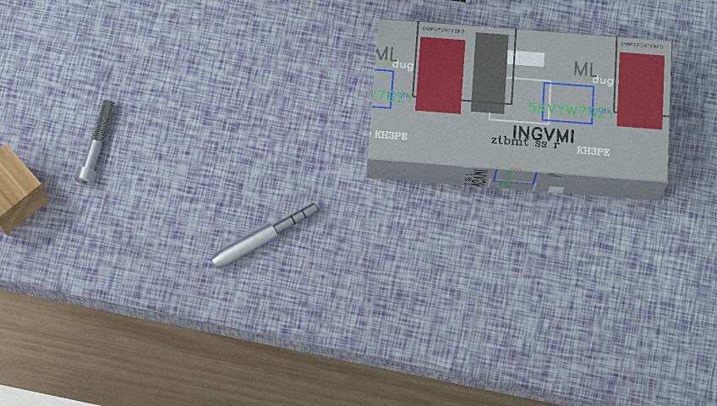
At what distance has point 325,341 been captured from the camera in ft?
3.73

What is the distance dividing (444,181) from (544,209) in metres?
0.06

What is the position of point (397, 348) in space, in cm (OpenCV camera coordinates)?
(2.3, 8.7, 113.6)

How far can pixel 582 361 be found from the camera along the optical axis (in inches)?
44.69

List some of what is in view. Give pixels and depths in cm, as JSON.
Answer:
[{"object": "bolt", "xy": [95, 145], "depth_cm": 116.2}]

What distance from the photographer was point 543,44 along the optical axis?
1.16 meters

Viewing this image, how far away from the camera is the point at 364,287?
114.8 cm

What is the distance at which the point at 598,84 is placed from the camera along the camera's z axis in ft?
3.77

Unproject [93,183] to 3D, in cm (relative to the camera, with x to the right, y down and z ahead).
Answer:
(-16.2, -1.2, 116.0)

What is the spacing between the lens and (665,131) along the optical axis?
114.0 centimetres

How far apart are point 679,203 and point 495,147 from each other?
0.405 ft

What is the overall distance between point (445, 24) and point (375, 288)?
6.56 inches

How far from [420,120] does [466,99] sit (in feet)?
0.10

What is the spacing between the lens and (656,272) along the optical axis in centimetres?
115.2

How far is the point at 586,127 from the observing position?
44.90 inches
